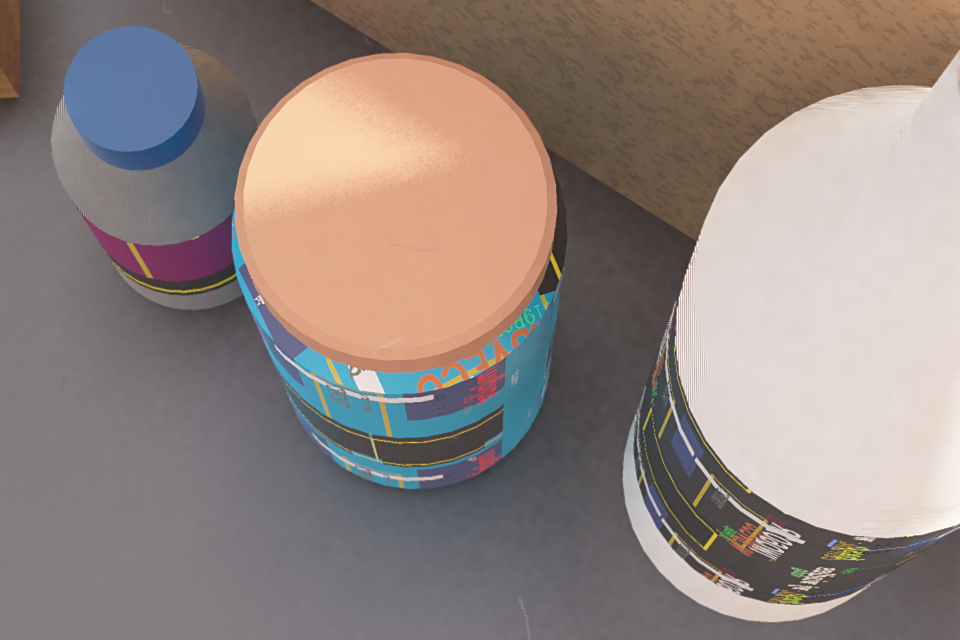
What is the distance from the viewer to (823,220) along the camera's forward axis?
308mm

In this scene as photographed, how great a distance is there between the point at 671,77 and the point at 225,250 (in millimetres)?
123

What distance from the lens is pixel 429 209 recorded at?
395mm

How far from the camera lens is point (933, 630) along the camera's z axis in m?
0.514

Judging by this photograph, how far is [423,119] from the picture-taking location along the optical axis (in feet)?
1.313

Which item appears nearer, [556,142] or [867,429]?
[867,429]

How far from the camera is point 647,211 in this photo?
54.3 cm

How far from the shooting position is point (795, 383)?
32.3 cm

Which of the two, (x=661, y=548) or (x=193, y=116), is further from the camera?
(x=661, y=548)

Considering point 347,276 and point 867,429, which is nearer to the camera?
point 867,429

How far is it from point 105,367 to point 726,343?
243mm

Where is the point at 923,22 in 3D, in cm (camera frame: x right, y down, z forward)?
(8.0, -5.4, 35.9)

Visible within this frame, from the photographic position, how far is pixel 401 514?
52.2 cm

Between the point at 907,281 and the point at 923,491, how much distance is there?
0.052 m

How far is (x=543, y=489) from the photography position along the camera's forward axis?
1.716 feet

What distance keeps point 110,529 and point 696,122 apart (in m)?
0.188

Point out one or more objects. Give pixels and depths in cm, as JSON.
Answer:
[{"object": "jar", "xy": [403, 264], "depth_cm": 39.3}]

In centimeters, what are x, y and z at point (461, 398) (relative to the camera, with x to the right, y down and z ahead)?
(-0.4, 1.7, 42.2)
